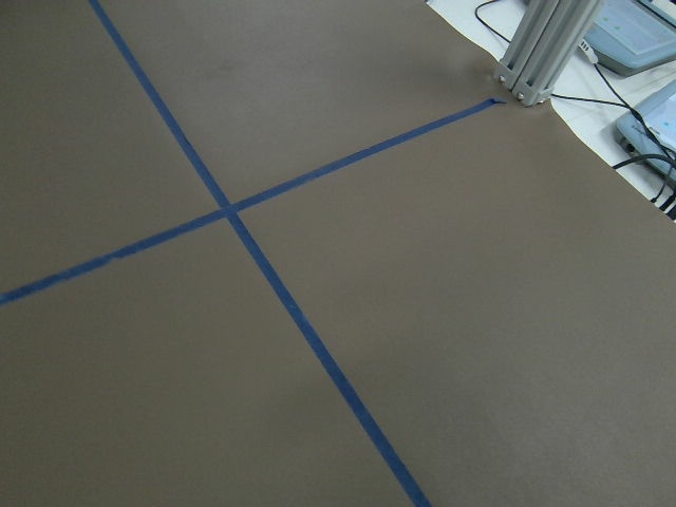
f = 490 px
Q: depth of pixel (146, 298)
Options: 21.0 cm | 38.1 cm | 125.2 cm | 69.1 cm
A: 38.1 cm
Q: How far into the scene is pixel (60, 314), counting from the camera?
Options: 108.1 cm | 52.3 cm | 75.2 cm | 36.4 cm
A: 36.4 cm
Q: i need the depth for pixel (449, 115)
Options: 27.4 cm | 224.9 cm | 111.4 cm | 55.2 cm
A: 55.2 cm
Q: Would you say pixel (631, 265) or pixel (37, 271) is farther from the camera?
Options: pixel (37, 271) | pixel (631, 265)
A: pixel (631, 265)
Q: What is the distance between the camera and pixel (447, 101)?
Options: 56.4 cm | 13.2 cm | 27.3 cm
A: 56.4 cm
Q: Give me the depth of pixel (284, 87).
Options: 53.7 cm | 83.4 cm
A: 53.7 cm
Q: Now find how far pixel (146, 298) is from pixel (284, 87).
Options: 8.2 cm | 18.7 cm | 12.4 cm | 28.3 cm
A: 28.3 cm
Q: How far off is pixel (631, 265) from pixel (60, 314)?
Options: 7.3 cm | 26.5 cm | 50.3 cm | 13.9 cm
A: 50.3 cm
